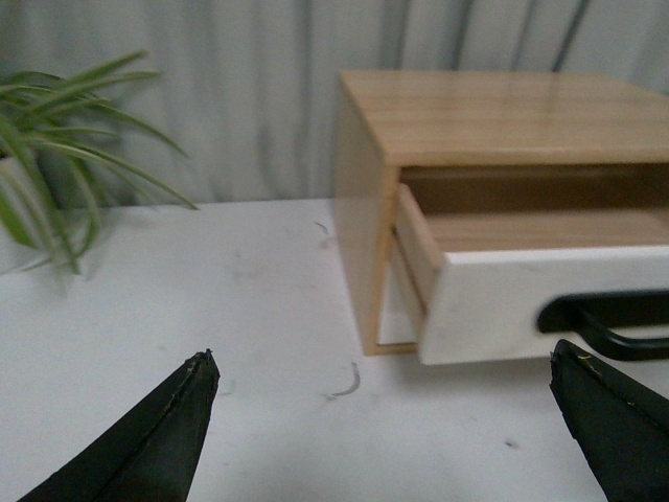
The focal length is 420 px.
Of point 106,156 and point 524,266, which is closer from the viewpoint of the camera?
point 524,266

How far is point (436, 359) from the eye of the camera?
0.25 meters

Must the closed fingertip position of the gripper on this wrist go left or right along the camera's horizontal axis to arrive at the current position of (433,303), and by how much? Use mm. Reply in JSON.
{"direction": "right", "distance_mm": 45}

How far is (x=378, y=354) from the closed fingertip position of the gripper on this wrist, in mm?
315

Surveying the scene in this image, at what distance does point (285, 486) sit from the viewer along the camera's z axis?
306 millimetres

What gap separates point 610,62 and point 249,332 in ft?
1.99

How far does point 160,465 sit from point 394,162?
0.817 feet

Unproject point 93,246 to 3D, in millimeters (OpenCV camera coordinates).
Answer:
(-312, -14, 537)

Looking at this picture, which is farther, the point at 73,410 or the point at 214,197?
the point at 214,197

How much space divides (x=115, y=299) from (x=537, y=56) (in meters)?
0.62

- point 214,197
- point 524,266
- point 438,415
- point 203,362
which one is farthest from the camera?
point 214,197

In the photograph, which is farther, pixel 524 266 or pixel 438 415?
pixel 438 415

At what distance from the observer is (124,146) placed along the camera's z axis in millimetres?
565

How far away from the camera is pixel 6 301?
0.45 m

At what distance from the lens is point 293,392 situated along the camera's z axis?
0.37 meters

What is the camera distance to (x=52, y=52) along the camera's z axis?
1.603 ft

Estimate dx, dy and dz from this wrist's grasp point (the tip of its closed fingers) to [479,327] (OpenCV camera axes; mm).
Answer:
(73, 18, 133)

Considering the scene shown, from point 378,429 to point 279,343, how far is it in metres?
0.13

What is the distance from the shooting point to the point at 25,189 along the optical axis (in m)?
0.43

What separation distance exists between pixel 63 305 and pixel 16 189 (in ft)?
0.42

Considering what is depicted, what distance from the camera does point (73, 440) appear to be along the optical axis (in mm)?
329

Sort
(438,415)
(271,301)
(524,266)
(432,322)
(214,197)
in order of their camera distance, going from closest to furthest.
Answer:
(524,266) < (432,322) < (438,415) < (271,301) < (214,197)

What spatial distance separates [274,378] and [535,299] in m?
0.25

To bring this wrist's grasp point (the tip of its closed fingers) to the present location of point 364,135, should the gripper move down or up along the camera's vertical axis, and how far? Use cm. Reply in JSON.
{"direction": "up", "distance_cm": 12.5}

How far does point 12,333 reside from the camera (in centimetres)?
41.6

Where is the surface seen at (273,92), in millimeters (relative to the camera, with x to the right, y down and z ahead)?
(-81, -219, 553)

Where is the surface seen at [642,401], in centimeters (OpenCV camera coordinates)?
(5.7, 2.6, 7.6)
